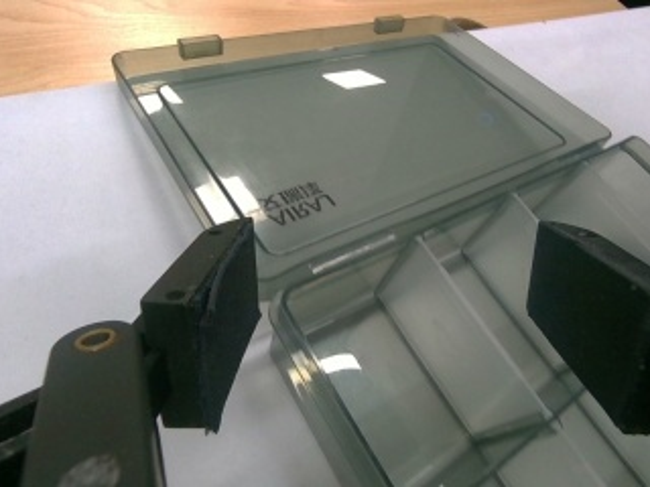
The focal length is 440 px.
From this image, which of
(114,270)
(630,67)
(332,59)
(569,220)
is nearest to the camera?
(114,270)

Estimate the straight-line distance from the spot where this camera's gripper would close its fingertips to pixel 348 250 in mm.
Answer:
26

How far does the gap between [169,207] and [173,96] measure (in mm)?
60

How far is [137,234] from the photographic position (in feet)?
0.538

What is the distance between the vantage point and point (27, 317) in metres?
0.141

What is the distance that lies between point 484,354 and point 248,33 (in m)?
0.239

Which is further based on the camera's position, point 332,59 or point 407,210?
point 332,59

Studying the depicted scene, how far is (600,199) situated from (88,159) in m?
0.208

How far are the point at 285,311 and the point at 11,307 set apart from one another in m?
0.091

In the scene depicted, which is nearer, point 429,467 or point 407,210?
point 429,467

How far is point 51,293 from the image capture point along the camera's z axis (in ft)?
0.479

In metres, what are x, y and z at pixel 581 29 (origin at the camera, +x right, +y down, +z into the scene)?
(0.210, -0.175, 0.347)

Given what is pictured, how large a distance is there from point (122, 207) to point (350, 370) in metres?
0.103

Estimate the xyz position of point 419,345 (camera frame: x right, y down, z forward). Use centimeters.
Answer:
(3.4, 3.6, 15.5)

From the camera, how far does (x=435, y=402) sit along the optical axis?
0.498ft

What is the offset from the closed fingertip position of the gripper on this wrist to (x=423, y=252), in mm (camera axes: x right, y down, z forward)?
(15, 1, 25)

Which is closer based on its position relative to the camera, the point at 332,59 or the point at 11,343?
the point at 11,343

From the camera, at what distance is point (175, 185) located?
17.8 centimetres

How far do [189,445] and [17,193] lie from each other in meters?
0.108

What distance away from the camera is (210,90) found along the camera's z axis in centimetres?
21.0

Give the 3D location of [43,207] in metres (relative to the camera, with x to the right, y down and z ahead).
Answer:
(-0.099, -0.013, 0.161)

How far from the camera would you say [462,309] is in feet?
0.428

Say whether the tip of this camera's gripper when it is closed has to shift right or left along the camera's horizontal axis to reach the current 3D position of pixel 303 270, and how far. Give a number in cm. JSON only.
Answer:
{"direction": "left", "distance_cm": 2.2}

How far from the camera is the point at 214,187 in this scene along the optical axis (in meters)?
0.175

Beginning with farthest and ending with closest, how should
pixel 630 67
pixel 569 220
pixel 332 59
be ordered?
pixel 630 67 > pixel 332 59 > pixel 569 220

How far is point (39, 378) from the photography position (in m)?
0.133

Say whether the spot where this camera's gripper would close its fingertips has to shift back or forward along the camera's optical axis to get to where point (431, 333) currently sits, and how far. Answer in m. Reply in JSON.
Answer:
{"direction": "forward", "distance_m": 0.036}
